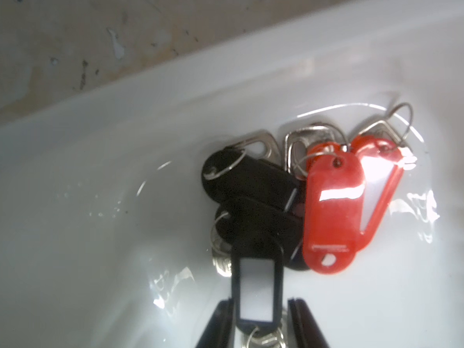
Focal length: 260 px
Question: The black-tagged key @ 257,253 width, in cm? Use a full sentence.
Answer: A grasp on the black-tagged key @ 257,253 requires a jaw opening of about 1.9 centimetres.

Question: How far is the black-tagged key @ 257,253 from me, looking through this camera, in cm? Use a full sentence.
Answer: The black-tagged key @ 257,253 has a depth from the camera of 9.5 centimetres.

